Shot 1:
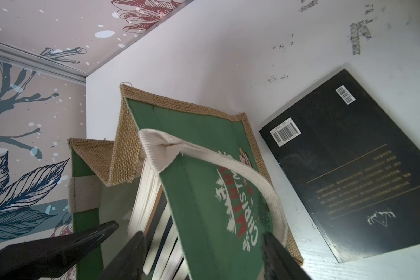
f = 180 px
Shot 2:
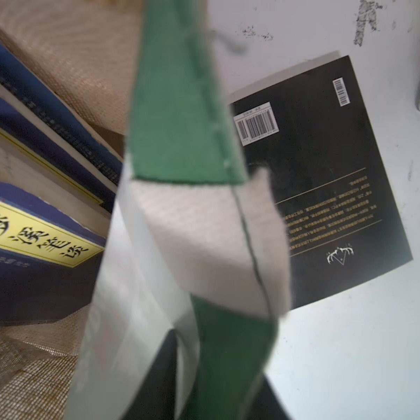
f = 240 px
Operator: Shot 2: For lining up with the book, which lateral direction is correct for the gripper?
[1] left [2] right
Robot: [2] right
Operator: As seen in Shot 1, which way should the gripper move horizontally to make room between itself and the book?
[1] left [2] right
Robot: [1] left
